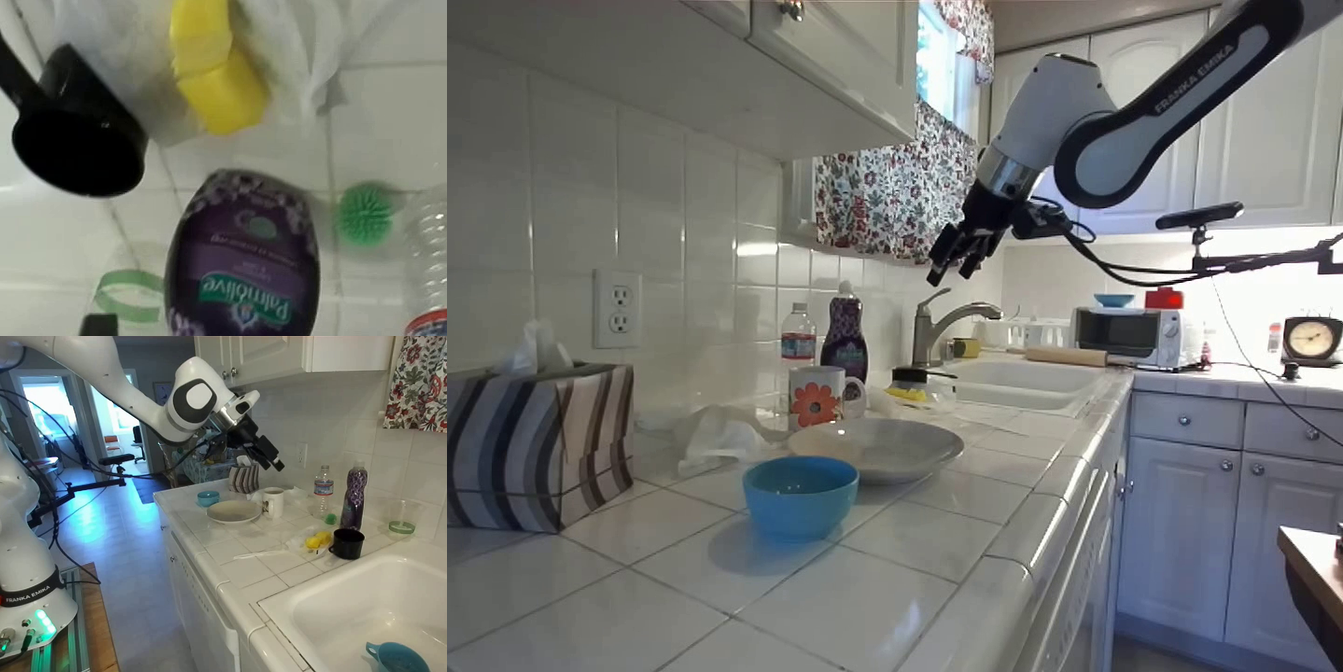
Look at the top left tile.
Q: I'm wondering whether the green bristly ball at [364, 213] is less wide than 5 cm. Reply YES or NO.
A: YES
Q: How far into the scene is the black cup at [78, 152], counting from the camera? Measure in cm. No need to be exact.
A: 42
Q: Quick one: depth of the purple dish soap bottle at [244, 281]? Measure in cm. No need to be exact.
A: 44
